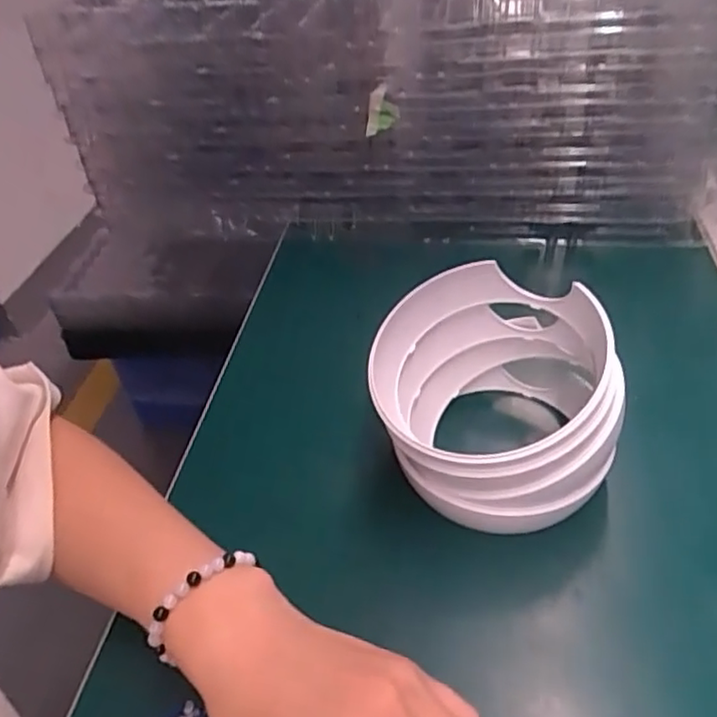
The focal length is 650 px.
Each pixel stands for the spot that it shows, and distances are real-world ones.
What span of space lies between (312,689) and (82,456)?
0.18m

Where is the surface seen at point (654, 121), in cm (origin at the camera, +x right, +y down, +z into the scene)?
(21.2, -17.0, 46.5)

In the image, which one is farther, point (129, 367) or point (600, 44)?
point (129, 367)

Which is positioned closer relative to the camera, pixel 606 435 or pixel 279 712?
pixel 279 712

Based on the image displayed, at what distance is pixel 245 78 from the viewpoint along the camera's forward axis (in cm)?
49.2

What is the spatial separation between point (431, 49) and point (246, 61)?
0.14 m

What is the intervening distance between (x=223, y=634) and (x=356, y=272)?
38.3cm

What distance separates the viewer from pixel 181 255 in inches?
41.56

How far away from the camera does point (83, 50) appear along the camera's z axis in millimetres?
524

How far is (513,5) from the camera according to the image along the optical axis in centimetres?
49.1

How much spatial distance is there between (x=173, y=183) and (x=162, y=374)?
0.72 metres

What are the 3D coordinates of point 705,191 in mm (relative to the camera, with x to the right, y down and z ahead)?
(264, -127, 495)

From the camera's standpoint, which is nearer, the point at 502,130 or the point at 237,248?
the point at 502,130

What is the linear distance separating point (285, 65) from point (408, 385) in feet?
0.88

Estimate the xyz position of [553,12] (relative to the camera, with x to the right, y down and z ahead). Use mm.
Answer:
(139, -246, 464)

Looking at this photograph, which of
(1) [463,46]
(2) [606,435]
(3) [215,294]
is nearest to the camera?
(2) [606,435]

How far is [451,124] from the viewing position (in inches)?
19.03

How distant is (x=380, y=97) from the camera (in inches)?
19.08

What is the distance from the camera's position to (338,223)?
55.3cm

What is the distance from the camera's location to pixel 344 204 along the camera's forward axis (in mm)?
542

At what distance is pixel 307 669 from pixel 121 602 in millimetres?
113

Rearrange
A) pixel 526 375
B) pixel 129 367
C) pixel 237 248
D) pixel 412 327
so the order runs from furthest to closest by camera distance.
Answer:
1. pixel 129 367
2. pixel 237 248
3. pixel 526 375
4. pixel 412 327

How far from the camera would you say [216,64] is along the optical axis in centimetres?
49.5
